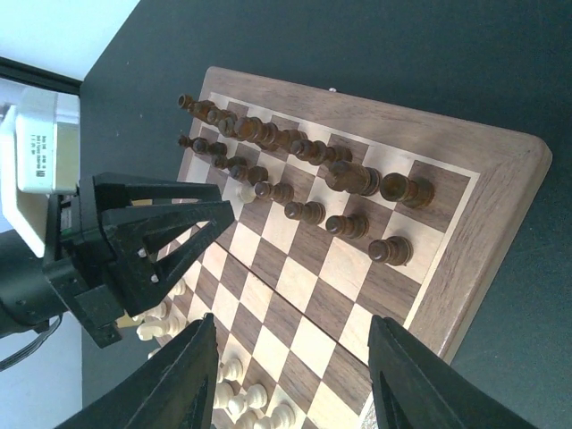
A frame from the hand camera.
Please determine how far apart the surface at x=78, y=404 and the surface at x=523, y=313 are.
The direct distance between the surface at x=78, y=404 and the surface at x=523, y=313 works out to 77.5 cm.
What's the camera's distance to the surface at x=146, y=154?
The surface at x=146, y=154 is at a depth of 47.6 cm.
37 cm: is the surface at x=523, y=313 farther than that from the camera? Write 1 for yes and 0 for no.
0
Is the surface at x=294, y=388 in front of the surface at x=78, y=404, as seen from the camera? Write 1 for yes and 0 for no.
1
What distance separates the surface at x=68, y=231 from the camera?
Relative to the camera, the surface at x=68, y=231 sits at a depth of 17.7 cm.
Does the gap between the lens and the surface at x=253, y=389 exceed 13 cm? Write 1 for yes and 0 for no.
1
